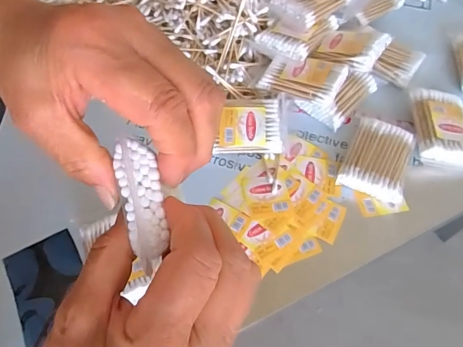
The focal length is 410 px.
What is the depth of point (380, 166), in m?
0.373
